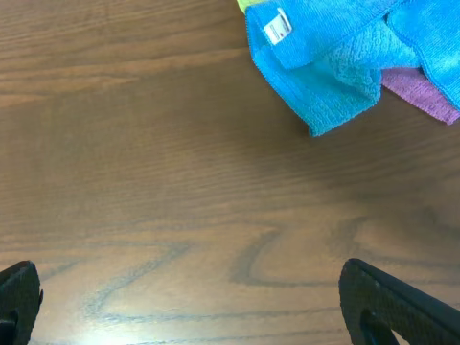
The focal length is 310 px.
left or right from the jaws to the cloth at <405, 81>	Right
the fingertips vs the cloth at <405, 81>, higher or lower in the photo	Lower
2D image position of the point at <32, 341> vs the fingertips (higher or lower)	Lower
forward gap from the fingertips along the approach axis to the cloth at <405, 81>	233 millimeters
